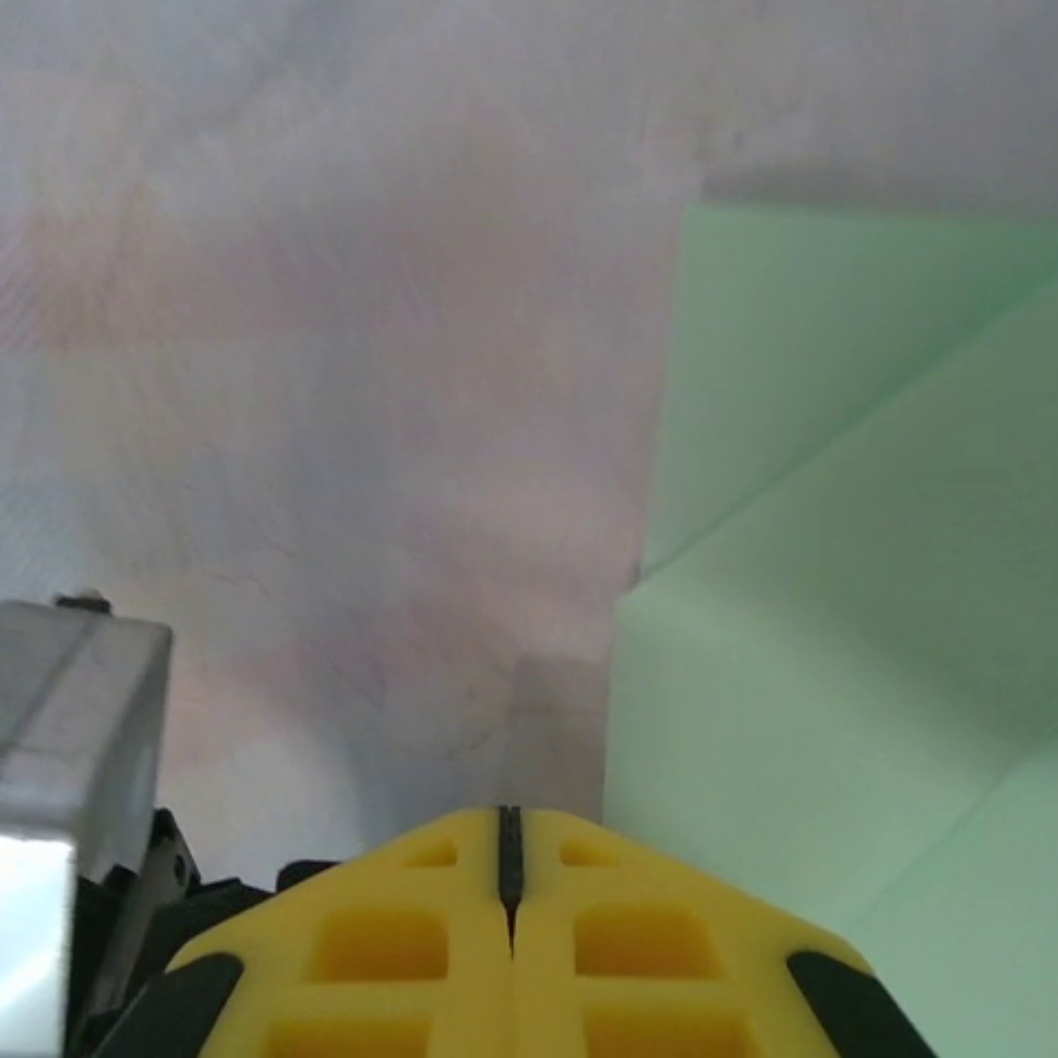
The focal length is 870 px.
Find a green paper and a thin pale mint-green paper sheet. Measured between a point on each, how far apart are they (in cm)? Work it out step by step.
Green paper: pixel (810, 314), depth ~ 10.8 cm
Thin pale mint-green paper sheet: pixel (834, 673), depth ~ 11.6 cm
Gap in the image plane ~ 4.7 cm
Depth gap = 11.6 - 10.8 = 0.8 cm
Total distance = sqrt(gap in the image plane**2 + depth gap**2) = sqrt(4.7**2 + 0.8**2) = 4.8 cm
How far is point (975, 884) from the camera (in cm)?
10.7
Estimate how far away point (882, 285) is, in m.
0.101
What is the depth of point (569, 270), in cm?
13.5
